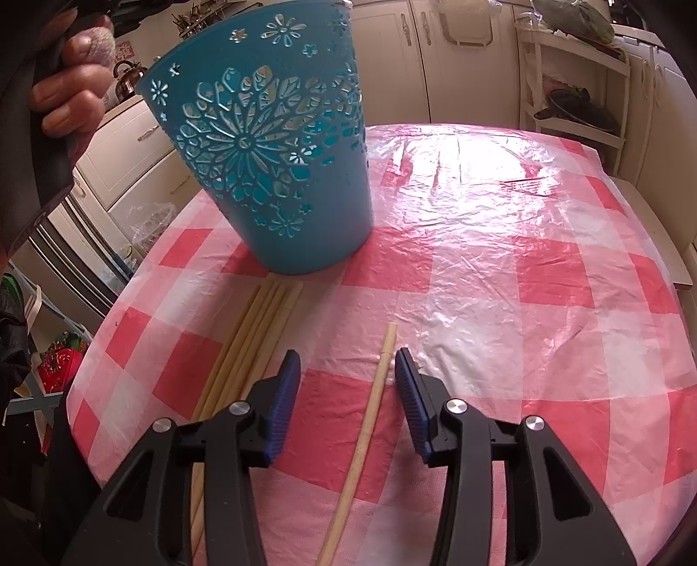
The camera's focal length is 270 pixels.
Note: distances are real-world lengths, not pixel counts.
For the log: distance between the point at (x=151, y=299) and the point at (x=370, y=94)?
That's roughly 1080 millimetres.

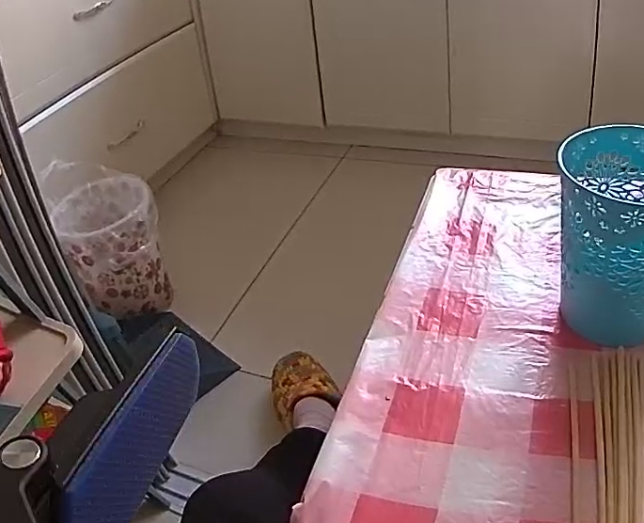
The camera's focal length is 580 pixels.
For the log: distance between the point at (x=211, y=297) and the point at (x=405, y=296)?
That's roughly 790 millimetres.

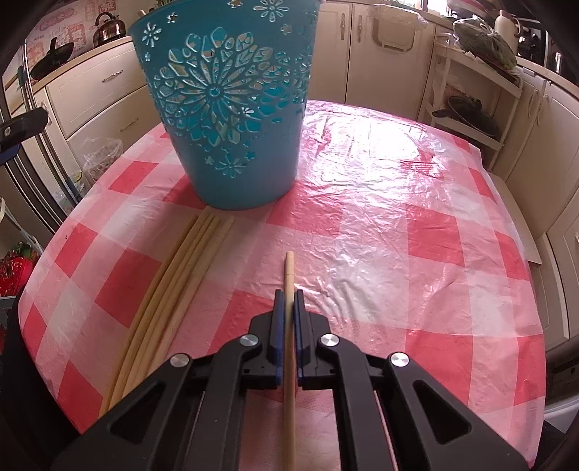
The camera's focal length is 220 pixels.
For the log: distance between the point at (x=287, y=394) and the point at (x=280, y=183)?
That's roughly 147 millimetres.

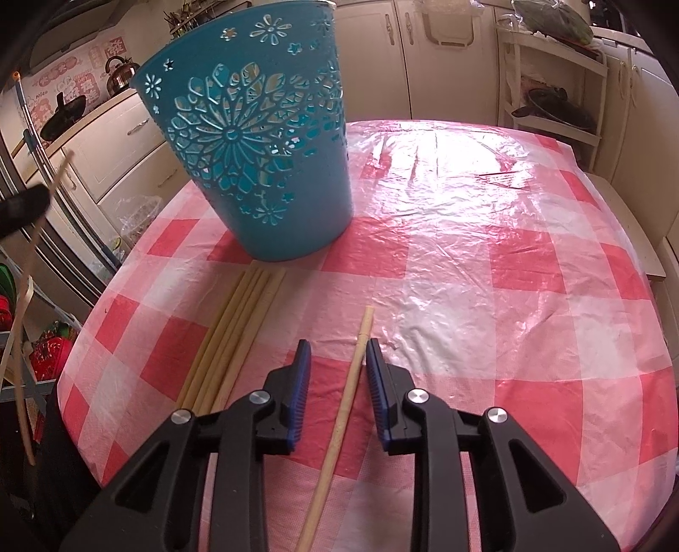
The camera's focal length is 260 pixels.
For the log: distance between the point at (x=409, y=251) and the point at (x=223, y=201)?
That's roughly 122 millimetres.

